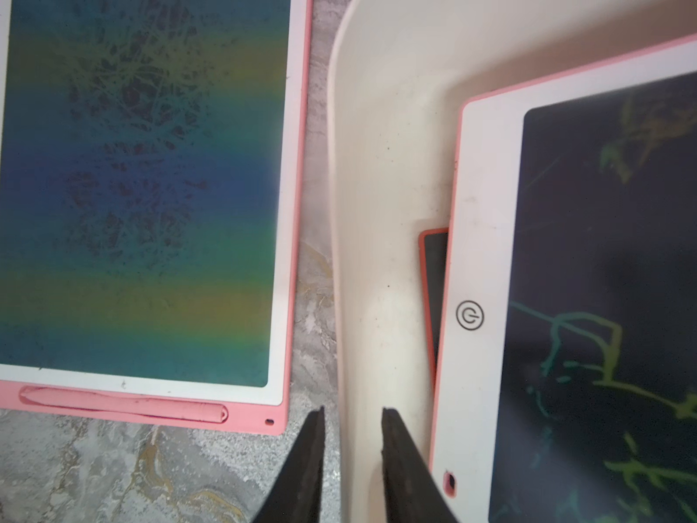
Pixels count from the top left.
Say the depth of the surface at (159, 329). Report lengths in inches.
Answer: I'd estimate 6.6in.
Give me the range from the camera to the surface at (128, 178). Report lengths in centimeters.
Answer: 17.0cm or so.
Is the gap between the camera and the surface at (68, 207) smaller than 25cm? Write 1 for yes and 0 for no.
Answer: 1
